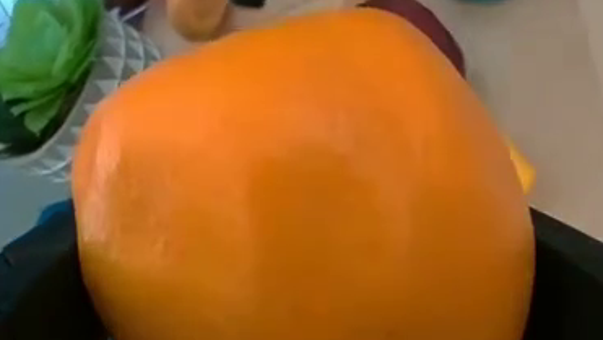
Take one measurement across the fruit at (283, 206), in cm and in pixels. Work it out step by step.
Actual span ≈ 6.2 cm
Edges: (75, 206), (527, 206)
Apparent span = 527 − 75 = 452 px
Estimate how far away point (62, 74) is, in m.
0.336
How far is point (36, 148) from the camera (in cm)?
36.0
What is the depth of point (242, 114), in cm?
6.4
